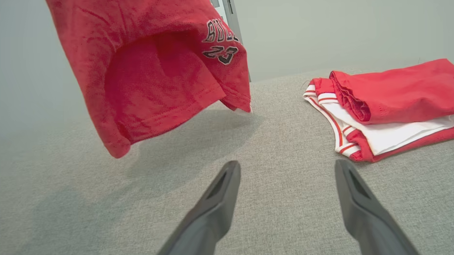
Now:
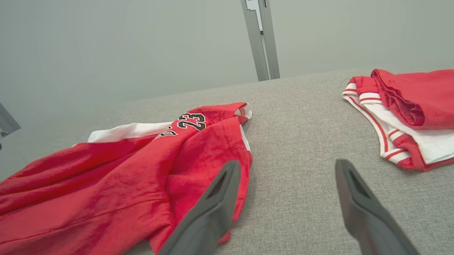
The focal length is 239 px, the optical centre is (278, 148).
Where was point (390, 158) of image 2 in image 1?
[343, 152]
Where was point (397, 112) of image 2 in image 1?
[350, 109]
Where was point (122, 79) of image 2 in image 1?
hidden
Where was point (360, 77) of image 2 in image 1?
[319, 79]
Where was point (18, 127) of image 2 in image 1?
out of view
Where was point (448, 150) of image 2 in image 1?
[394, 141]
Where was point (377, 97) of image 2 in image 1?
[334, 96]
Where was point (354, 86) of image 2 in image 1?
[313, 87]
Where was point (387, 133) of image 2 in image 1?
[341, 130]
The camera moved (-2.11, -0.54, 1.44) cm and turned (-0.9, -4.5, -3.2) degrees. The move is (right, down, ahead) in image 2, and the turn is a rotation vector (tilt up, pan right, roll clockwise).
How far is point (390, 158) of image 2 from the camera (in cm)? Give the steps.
In image 1: (343, 152)
Lens distortion: small
Without the rotation = (343, 152) rotated by (0.9, 4.5, 3.2) degrees = (363, 153)
Disparity in x = 363 - 390 = -27 px
Pixels from centre = 363 - 278 = 85 px
Depth = (focal length × move right - pixels from centre × move ahead) / disparity = (239 × (-2.11) - 85 × 1.44) / (-27) = (-504.29 - 122.4) / (-27) = -626.69 / (-27) = 23.2 cm
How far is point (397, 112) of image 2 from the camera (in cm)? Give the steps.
In image 1: (350, 109)
Lens distortion: small
Without the rotation = (350, 109) rotated by (0.9, 4.5, 3.2) degrees = (373, 109)
Disparity in x = 373 - 397 = -24 px
Pixels from centre = 373 - 278 = 95 px
Depth = (focal length × move right - pixels from centre × move ahead) / disparity = (239 × (-2.11) - 95 × 1.44) / (-24) = (-504.29 - 136.8) / (-24) = -641.09 / (-24) = 26.7 cm
